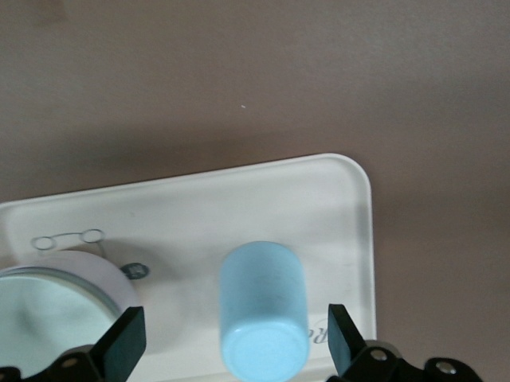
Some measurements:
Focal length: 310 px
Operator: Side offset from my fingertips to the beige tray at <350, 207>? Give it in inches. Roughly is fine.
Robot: Right 3 in
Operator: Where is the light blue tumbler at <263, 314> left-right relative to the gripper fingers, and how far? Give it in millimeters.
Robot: Right 14 mm
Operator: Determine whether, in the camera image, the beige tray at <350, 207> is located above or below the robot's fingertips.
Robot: Above
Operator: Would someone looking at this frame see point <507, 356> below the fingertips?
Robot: Yes
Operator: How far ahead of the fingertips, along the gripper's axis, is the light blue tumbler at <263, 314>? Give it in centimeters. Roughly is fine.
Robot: About 2 cm
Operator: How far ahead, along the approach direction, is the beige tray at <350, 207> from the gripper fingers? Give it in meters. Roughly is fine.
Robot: About 0.09 m
